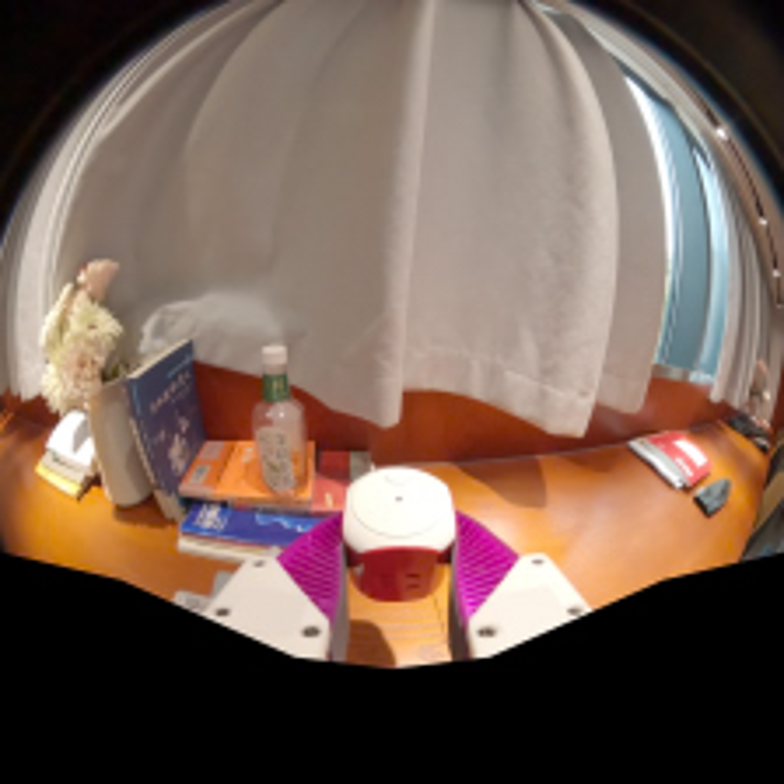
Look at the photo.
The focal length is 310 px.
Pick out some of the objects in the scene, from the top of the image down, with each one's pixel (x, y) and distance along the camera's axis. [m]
- clear glass bottle: [278, 421], 0.341 m
- blue book: [166, 421], 0.337 m
- orange book: [225, 470], 0.413 m
- blue book: [211, 523], 0.344 m

